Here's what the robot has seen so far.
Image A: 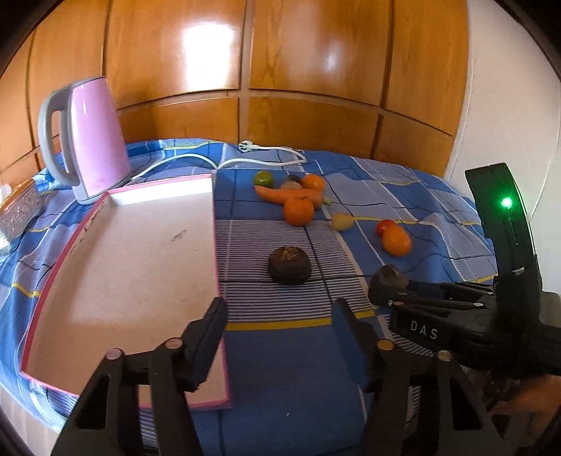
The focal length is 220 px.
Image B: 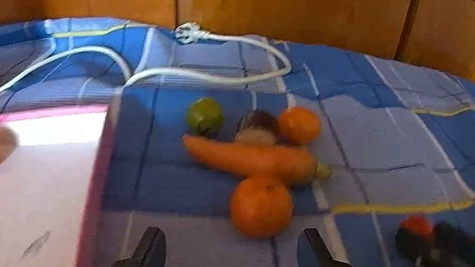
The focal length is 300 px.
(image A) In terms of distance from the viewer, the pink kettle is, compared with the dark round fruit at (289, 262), farther.
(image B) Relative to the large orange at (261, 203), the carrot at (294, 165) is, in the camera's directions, 2.8 cm to the right, 2.1 cm up and 3.7 cm forward.
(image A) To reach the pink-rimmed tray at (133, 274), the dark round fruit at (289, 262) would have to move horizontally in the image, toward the left.
